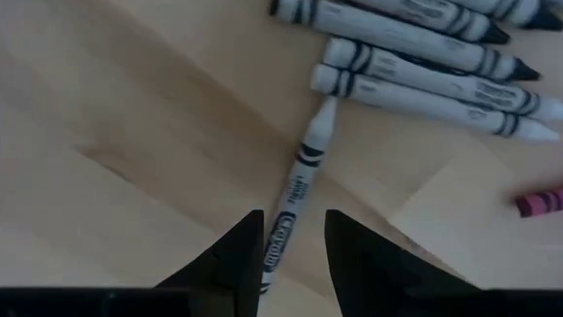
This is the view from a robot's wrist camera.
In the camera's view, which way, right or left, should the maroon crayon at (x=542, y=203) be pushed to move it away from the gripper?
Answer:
right
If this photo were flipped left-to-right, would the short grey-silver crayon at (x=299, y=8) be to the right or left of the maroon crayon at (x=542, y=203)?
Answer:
right
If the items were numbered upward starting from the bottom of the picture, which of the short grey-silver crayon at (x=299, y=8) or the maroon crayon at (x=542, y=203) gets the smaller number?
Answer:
the maroon crayon
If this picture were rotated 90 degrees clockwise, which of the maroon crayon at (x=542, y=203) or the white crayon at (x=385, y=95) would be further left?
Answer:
the maroon crayon
